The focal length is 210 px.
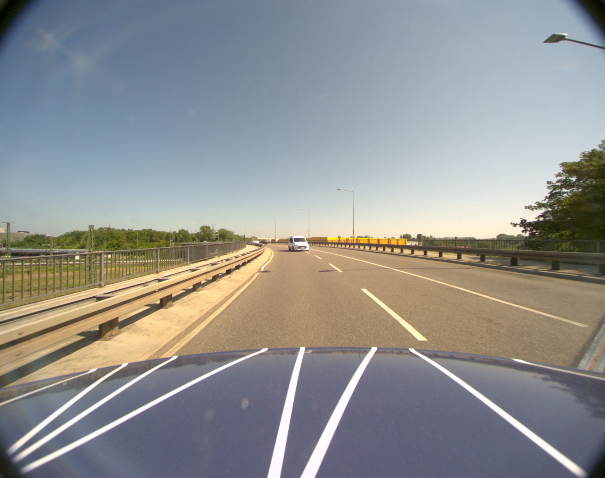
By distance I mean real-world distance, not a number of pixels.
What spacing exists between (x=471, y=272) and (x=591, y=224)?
21.6ft

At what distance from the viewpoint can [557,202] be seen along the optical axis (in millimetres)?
14096

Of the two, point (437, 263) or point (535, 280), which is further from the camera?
point (437, 263)

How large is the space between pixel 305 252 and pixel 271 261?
8304mm

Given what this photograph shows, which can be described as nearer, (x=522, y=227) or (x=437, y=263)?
(x=437, y=263)

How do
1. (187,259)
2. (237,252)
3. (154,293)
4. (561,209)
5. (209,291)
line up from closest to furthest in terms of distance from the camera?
(154,293), (209,291), (187,259), (561,209), (237,252)

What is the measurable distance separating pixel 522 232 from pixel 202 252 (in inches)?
825

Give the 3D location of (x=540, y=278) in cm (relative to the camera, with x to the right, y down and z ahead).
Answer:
(784, 123, 704)

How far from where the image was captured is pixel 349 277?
843cm

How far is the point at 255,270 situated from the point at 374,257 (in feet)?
28.7

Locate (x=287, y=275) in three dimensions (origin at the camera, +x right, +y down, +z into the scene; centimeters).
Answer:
(-73, 152, 939)

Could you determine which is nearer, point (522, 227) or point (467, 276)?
point (467, 276)

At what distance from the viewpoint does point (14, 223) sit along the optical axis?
5844 cm

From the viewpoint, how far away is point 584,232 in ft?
38.0

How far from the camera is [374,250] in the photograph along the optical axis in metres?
21.3

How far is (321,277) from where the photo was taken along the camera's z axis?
28.8 ft

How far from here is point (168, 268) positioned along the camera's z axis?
896cm

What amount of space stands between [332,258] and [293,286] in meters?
9.24

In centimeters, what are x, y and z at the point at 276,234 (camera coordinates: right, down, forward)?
(-974, -254, 7625)

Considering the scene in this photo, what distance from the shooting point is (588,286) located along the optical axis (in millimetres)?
5928

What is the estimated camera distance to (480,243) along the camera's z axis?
13046 mm

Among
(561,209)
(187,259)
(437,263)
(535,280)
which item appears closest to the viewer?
(535,280)

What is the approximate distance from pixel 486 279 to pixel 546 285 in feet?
4.51
